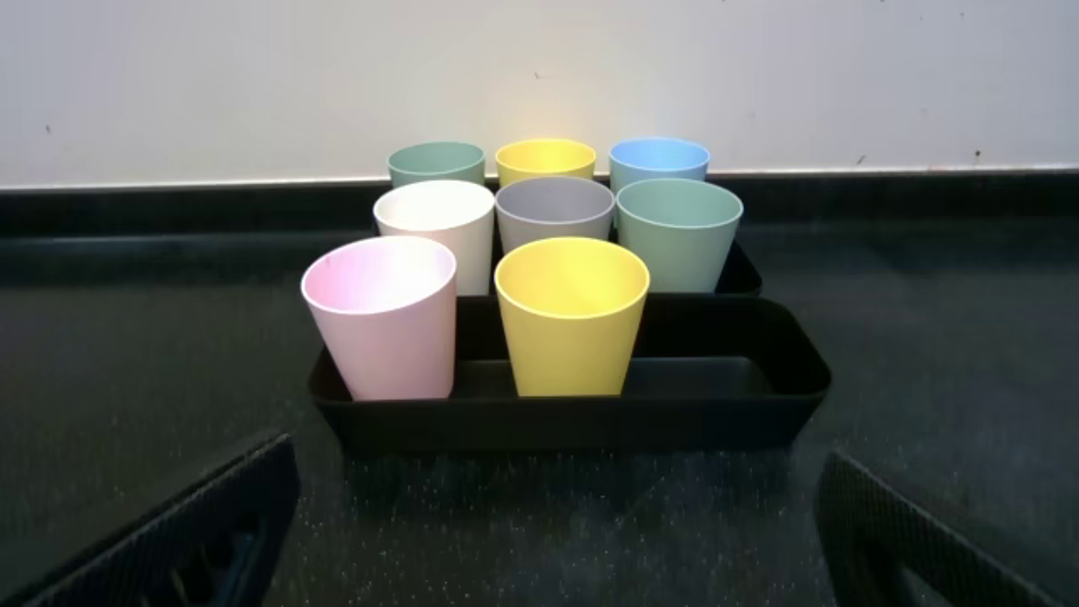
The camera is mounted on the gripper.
Prompt: Scanning the photo from the right edge inward, does the pink cup at 380,284 show up later than the yellow cup at 570,280?
A: yes
B: no
Response: A

Prompt: Dragging the mouse pointer from the yellow cup at 570,280 to the pink cup at 380,284 in this image, which way would it move, right or left?
A: right
B: left
Response: B

Prompt: Which half of the picture would contain the part of the black tray at 729,380, right or left, after a flip that keeps the left and right edges where they are?
A: left
B: right
Response: B

